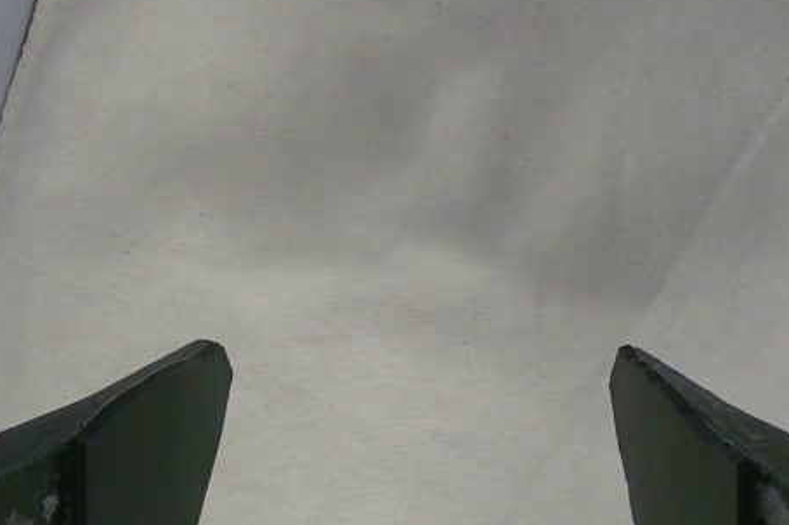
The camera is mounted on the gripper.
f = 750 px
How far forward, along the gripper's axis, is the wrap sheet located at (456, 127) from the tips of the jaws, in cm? 6.6
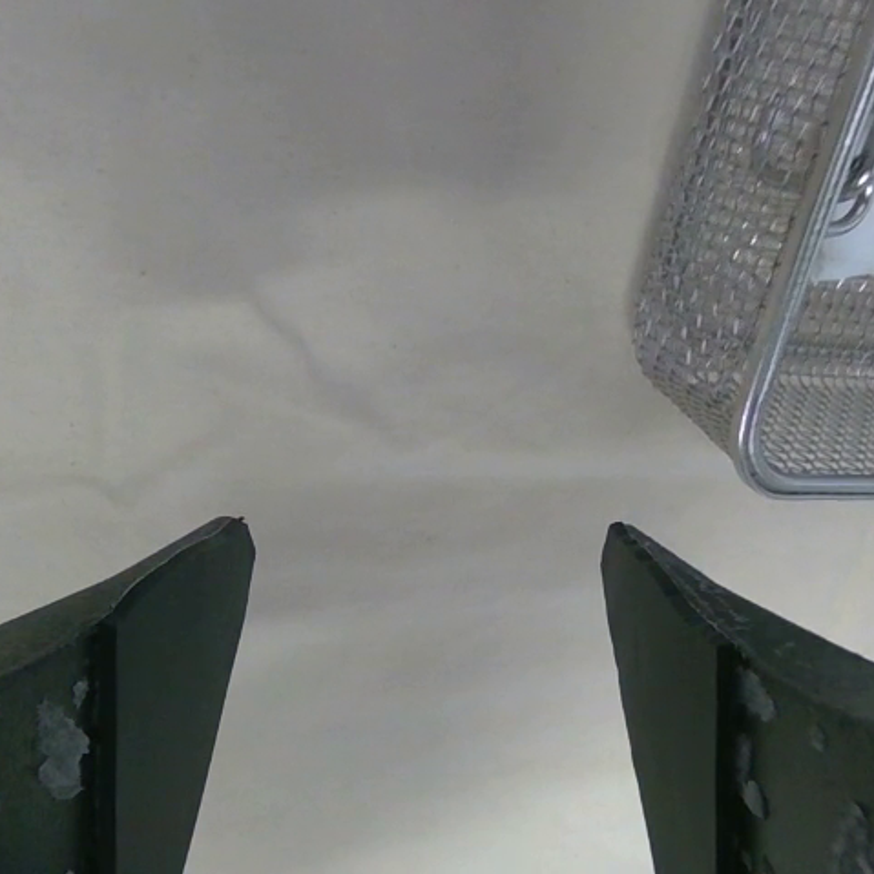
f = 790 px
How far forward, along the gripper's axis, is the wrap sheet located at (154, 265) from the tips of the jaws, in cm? 7.4
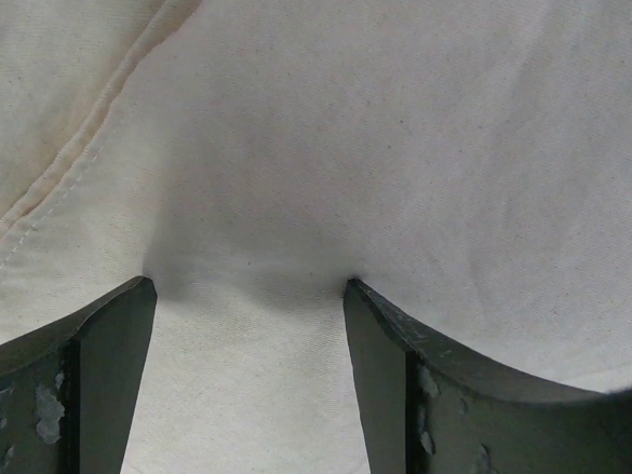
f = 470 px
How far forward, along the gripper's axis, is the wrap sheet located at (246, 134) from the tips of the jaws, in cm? 2.4
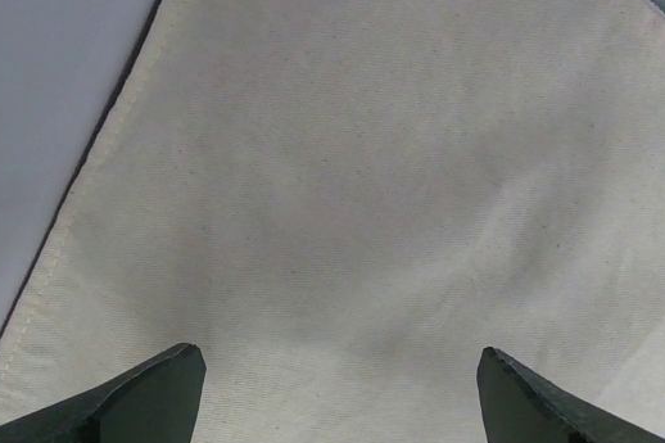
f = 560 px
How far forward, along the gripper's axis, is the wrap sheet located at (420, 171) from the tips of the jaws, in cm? 4.9
